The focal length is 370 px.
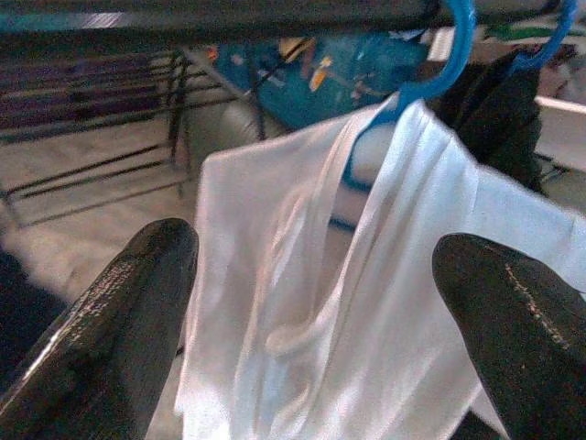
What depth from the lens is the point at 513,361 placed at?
71mm

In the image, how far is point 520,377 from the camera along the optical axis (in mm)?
68

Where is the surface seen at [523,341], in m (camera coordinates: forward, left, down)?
(0.068, -0.041, 0.022)

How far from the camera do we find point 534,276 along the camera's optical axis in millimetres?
71

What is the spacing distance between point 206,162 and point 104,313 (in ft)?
0.89

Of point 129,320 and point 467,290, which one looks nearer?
point 129,320

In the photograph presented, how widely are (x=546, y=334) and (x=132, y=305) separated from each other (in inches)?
2.76

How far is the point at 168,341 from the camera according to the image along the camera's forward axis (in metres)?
0.08

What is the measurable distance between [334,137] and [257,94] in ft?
2.00

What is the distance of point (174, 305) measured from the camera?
83 mm

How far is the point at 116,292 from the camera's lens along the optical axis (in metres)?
0.07

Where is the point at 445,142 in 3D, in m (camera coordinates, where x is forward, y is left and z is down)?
(0.214, -0.085, -0.043)

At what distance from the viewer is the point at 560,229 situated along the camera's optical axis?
8.71 inches

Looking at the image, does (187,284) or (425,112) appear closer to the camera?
(187,284)

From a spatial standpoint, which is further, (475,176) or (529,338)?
(475,176)

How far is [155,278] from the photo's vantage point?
2.84 inches

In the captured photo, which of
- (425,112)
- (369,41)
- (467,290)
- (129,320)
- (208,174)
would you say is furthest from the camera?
(369,41)

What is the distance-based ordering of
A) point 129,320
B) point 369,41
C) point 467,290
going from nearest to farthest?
point 129,320, point 467,290, point 369,41

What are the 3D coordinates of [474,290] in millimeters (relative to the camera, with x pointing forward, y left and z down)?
(85, -40, 16)

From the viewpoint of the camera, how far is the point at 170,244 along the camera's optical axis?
8.2 cm

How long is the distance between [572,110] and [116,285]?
70.7 centimetres

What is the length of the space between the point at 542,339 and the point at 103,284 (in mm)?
77

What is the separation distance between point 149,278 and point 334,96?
704 millimetres
